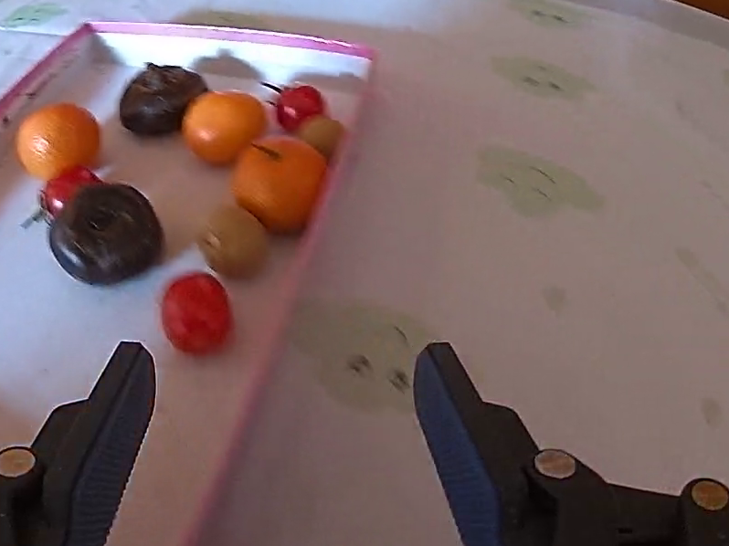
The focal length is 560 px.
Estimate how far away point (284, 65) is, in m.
0.309
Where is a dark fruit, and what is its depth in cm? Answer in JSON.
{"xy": [104, 239], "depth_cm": 20.7}
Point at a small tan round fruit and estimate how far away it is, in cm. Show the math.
Pixel: (231, 243)
Edges: (203, 227), (265, 258)
Apparent span = sqrt((265 - 203)^2 + (258 - 227)^2) = 69 px
Real span: about 2.7 cm
Distance from the camera = focal length * real span / apparent span = 560 * 2.7 / 69 = 21.9 cm
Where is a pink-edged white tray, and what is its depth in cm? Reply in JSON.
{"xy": [8, 338], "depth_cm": 20.4}
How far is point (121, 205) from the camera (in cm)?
21.6
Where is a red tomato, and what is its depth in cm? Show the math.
Pixel: (195, 300)
Edges: (190, 274), (202, 354)
Apparent span = sqrt((202 - 190)^2 + (354 - 274)^2) = 81 px
Real span: about 2.8 cm
Distance from the camera = focal length * real span / apparent span = 560 * 2.8 / 81 = 19.4 cm
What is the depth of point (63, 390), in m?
0.187
